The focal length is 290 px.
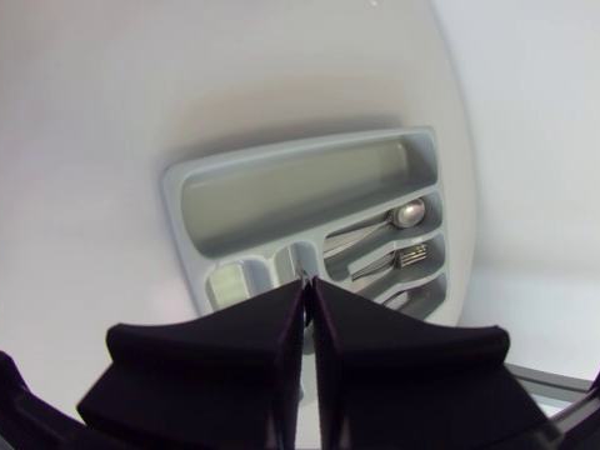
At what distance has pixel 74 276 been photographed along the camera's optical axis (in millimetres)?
189

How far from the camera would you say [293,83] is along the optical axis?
0.975ft

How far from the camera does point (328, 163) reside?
1.083 feet

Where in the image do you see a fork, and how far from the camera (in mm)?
(415, 255), 414 mm

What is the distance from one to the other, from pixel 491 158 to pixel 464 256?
24.9 centimetres

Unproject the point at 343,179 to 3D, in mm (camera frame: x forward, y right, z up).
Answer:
(344, 53, 56)

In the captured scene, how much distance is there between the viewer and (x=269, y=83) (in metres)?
0.281

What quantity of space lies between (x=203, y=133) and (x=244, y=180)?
6.2cm

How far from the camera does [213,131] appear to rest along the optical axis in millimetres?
254

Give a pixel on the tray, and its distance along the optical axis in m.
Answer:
(180, 214), 0.213 m

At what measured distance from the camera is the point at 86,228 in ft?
0.639

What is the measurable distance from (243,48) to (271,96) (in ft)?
0.214

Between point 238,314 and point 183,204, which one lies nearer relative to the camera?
point 238,314

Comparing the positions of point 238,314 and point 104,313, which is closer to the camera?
point 238,314

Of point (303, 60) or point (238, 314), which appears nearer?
point (238, 314)

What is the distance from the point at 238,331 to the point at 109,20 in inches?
11.95

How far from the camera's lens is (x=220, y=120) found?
25.6 cm

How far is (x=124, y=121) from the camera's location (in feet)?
0.673

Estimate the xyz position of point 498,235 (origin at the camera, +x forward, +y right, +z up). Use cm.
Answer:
(60.4, 50.8, -3.4)
